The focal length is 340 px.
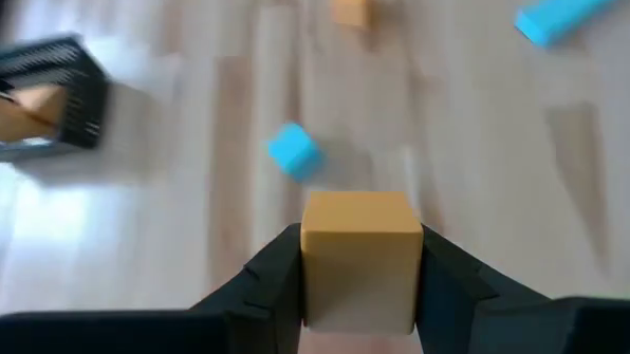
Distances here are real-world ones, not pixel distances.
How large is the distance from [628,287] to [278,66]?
30.3cm

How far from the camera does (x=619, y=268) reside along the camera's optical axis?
0.671 ft

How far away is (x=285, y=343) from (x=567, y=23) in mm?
291

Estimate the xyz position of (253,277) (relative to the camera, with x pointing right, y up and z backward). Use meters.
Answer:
(-0.013, -0.020, -0.070)

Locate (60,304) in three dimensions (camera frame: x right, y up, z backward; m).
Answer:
(-0.230, -0.116, -0.309)

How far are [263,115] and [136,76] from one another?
161 mm

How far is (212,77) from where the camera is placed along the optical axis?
33.3cm

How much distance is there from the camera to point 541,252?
0.218 meters

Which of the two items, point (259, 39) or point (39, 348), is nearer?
point (39, 348)

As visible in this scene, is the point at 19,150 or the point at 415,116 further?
the point at 19,150

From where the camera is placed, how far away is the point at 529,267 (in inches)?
8.58

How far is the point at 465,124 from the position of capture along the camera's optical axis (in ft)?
0.835

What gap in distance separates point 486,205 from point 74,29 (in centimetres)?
48.5

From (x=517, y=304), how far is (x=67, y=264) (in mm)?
378

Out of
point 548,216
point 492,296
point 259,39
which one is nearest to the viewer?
point 492,296

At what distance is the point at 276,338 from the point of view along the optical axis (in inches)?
2.59

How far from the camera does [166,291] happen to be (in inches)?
11.21

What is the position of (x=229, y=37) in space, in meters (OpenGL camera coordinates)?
(-0.084, 0.138, -0.342)

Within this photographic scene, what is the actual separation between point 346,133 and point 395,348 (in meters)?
0.162

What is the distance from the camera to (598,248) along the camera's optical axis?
0.690 feet

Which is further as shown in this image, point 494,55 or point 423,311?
point 494,55

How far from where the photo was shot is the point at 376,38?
29.6 cm

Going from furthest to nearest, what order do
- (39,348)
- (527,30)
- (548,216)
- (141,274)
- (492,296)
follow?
(141,274), (527,30), (548,216), (492,296), (39,348)
